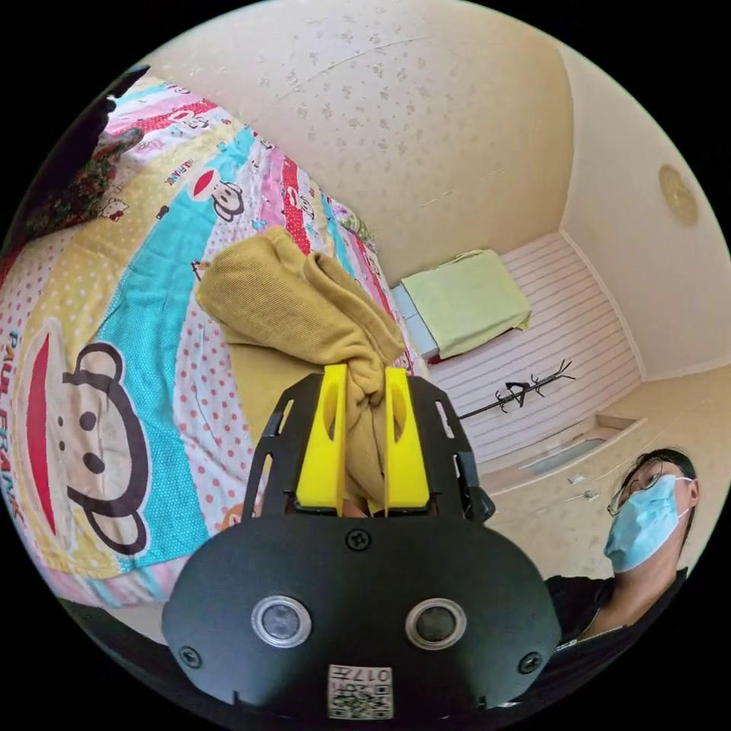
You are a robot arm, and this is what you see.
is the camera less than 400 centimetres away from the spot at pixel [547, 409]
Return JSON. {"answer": true}
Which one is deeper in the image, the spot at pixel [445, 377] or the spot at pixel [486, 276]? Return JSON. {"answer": "spot at pixel [445, 377]"}
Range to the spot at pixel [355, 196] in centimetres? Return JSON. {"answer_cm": 138}
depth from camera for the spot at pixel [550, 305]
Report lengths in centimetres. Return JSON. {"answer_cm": 215}
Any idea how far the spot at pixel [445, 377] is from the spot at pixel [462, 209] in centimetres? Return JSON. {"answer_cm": 206}
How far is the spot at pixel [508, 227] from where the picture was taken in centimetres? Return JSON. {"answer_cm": 195}
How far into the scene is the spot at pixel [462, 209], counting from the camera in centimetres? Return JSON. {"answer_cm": 166}
